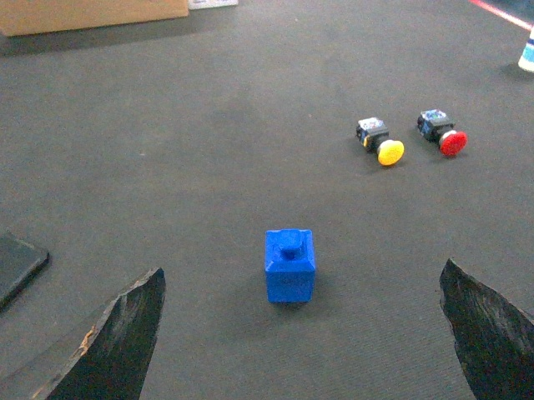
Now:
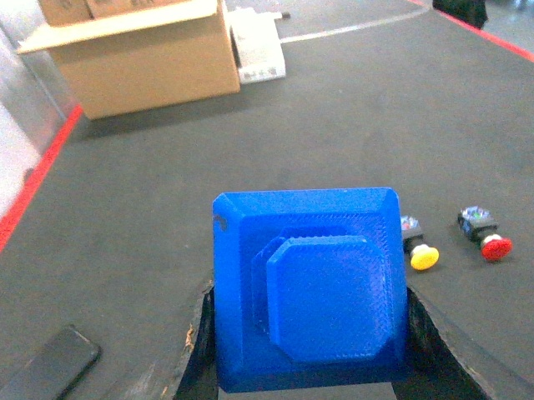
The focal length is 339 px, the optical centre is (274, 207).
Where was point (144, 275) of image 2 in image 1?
[95, 183]
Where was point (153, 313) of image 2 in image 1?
[110, 217]
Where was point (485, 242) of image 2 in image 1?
[443, 138]
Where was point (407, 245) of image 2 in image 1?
[374, 142]
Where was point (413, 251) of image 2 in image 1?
[380, 146]
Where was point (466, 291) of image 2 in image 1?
[428, 180]
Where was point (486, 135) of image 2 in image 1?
[437, 59]
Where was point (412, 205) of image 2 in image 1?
[374, 114]
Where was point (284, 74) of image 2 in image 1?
[236, 2]
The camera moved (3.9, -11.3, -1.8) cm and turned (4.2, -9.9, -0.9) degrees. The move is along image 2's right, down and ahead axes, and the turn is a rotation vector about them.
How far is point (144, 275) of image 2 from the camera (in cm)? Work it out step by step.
In image 1: (95, 183)
Lens distortion: small
With the camera's turn undone = (95, 183) rotated by (-4.2, 9.9, 0.9) degrees = (165, 207)
Shift in y = 207 - 275 = -68 px
Pixels from centre = 207 - 207 = 0 px
Depth = (focal length * move down - pixels from centre * move ahead) / shift = (339 * (-11.3) - 0 * (-1.8)) / (-68) = (-3830.7 - 0) / (-68) = -3830.7 / (-68) = 56.3 cm
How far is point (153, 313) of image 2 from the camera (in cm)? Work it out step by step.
In image 1: (110, 217)
Lens distortion: small
With the camera's turn undone = (110, 217) rotated by (-4.2, 9.9, 0.9) degrees = (176, 239)
Shift in y = 239 - 313 = -74 px
Pixels from centre = 239 - 207 = 32 px
Depth = (focal length * move down - pixels from centre * move ahead) / shift = (339 * (-11.3) - 32 * (-1.8)) / (-74) = (-3830.7 - (-57.6)) / (-74) = -3773.1 / (-74) = 51.0 cm
